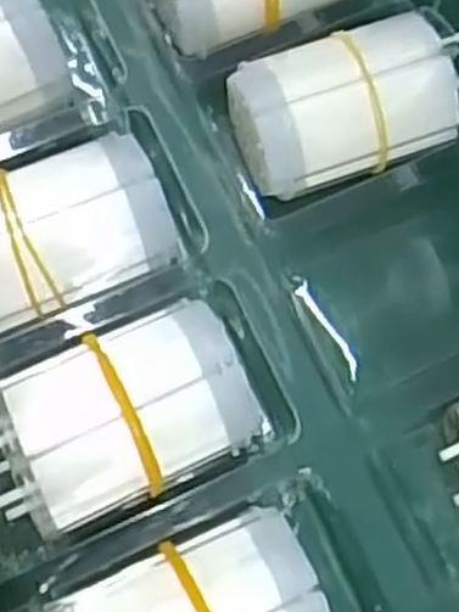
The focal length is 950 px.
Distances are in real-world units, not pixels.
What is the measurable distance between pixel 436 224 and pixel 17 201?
0.12 metres

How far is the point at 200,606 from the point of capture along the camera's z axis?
21.4cm

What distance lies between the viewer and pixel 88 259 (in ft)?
0.78

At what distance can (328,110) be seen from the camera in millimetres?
247

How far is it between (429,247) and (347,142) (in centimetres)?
4.3

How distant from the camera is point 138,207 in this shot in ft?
0.78

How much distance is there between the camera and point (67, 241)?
0.23m

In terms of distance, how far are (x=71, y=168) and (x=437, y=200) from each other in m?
0.11

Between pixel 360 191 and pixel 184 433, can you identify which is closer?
pixel 184 433

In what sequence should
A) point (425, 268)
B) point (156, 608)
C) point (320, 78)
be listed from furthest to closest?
point (425, 268)
point (320, 78)
point (156, 608)

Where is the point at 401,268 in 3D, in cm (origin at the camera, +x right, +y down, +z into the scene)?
(4.9, -1.1, 27.3)

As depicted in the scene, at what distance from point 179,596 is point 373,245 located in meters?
0.11

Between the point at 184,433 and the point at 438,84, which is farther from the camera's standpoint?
the point at 438,84

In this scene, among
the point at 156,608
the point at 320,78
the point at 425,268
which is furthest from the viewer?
the point at 425,268

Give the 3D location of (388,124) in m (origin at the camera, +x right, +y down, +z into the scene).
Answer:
(0.042, -0.048, 0.251)

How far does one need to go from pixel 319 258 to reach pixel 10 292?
89mm

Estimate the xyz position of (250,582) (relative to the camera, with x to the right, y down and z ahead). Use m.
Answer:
(0.004, 0.061, 0.218)

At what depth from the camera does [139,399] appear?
22.6 centimetres

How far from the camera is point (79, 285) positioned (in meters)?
0.24

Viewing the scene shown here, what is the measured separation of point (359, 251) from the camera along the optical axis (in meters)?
0.27

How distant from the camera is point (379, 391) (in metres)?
0.27

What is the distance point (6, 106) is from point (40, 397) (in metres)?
0.08

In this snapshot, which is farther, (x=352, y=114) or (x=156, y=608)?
(x=352, y=114)
